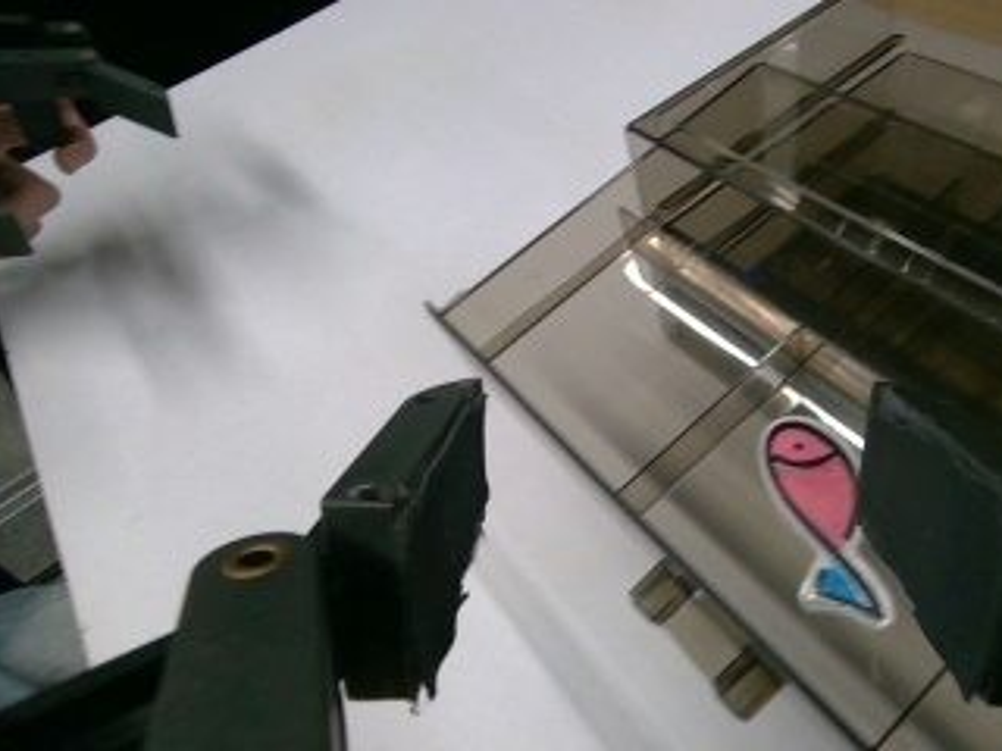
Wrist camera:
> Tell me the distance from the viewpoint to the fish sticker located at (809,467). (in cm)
approx. 16.2 centimetres
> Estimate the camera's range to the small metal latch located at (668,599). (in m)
approx. 0.142 metres
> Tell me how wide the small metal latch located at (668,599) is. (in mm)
approx. 11 millimetres
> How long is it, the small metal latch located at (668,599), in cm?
approx. 3.3 centimetres
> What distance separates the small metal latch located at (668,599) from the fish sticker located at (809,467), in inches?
approx. 1.9 inches
